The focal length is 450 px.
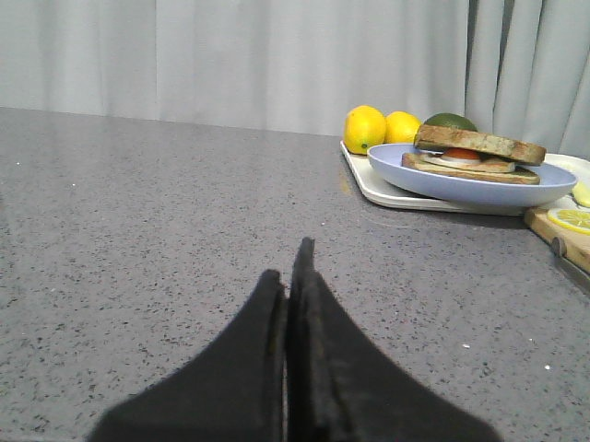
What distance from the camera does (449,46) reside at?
0.731 metres

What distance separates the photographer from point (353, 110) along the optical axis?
664 millimetres

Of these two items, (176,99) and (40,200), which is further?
(176,99)

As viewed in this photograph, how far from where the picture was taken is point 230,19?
715mm

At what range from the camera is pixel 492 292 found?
32.5cm

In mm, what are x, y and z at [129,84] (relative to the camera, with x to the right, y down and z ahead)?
(-275, -193, 753)

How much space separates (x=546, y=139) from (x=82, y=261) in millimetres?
776

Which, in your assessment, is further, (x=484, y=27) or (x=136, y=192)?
(x=484, y=27)

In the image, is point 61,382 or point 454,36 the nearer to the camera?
point 61,382

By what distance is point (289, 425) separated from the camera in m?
0.098

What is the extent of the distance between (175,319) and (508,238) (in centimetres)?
31.1

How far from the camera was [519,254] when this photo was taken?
0.390m

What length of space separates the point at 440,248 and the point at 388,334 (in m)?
0.143

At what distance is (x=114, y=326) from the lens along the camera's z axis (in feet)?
0.844

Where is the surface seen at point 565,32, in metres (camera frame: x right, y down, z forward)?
(0.435, -0.271, 0.734)

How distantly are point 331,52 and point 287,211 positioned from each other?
0.396 m

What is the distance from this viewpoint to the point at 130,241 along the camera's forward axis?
13.95 inches
